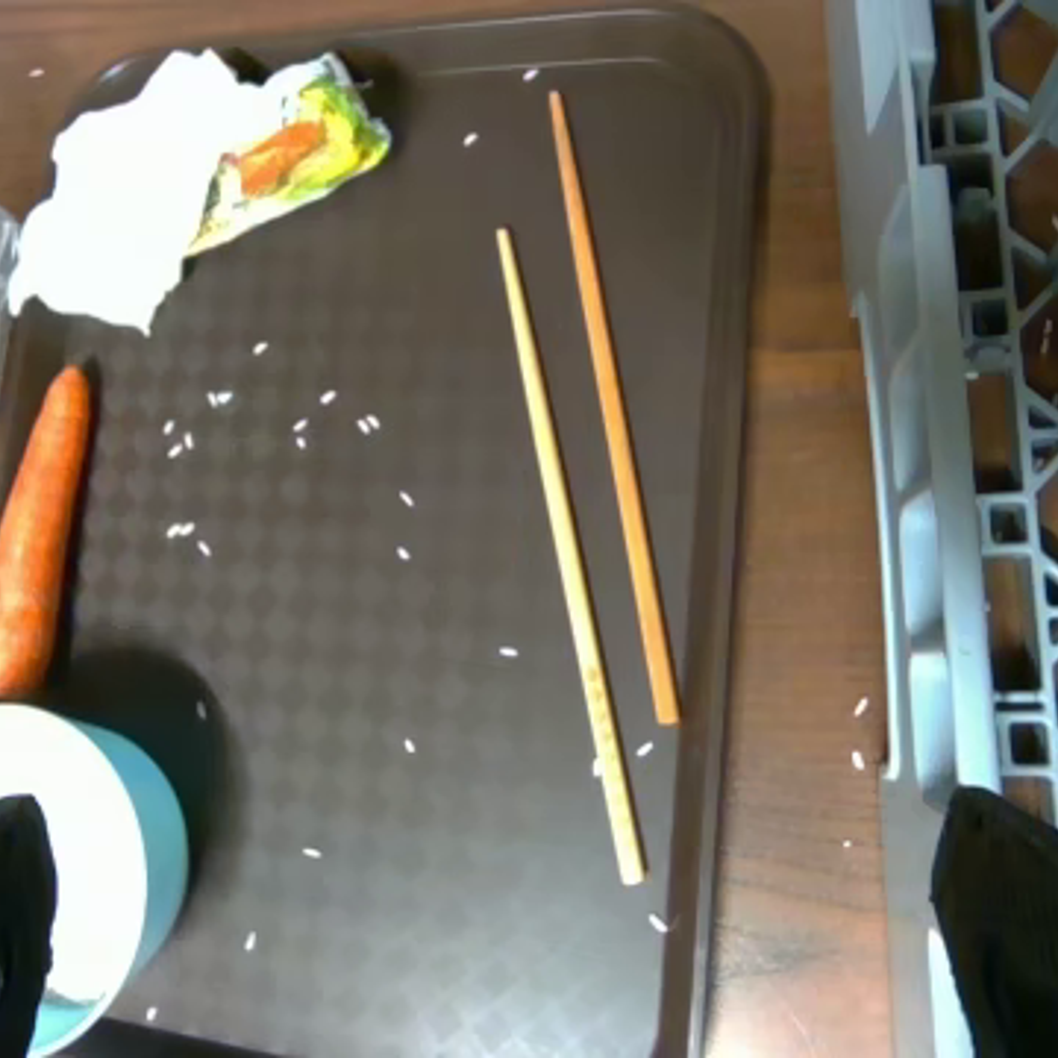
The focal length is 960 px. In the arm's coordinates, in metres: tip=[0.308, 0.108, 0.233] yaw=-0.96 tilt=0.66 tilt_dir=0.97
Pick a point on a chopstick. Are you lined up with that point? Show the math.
Chopstick: at (618, 806)
Where the gripper would land, going straight down: (688, 753)
Gap right in the picture ≈ -0.023 m
Gap up in the picture ≈ -0.018 m
Picture right, in the arm's axes = (cos(yaw), sin(yaw)) = (cos(-0.96), sin(-0.96)) = (0.574, -0.819)
Picture up, in the arm's axes = (-sin(yaw), cos(yaw)) = (0.819, 0.574)
Move = gap right · picture right + gap up · picture up = -0.023 · (0.574, -0.819) + (-0.018) · (0.819, 0.574) = (-0.028, 0.009) m
Goal = tip + move = (0.308, 0.108) + (-0.028, 0.009) = (0.280, 0.117) m
Length of the move = √((-0.028)² + 0.009²) = 0.029 m
Lined up (within 0.02 m)? 0.029 ≥ 0.02, so no
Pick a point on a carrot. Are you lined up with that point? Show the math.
Carrot: at (13, 645)
Where the gripper would land, going straight down: (688, 753)
Gap right in the picture ≈ -0.253 m
Gap up in the picture ≈ 0.036 m
Picture right, in the arm's axes = (cos(yaw), sin(yaw)) = (cos(-0.96), sin(-0.96)) = (0.574, -0.819)
Picture up, in the arm's axes = (-sin(yaw), cos(yaw)) = (0.819, 0.574)
Move = gap right · picture right + gap up · picture up = -0.253 · (0.574, -0.819) + 0.036 · (0.819, 0.574) = (-0.116, 0.228) m
Goal = tip + move = (0.308, 0.108) + (-0.116, 0.228) = (0.192, 0.336) m
Length of the move = √((-0.116)² + 0.228²) = 0.256 m
Lined up (within 0.02 m)? 0.256 ≥ 0.02, so no
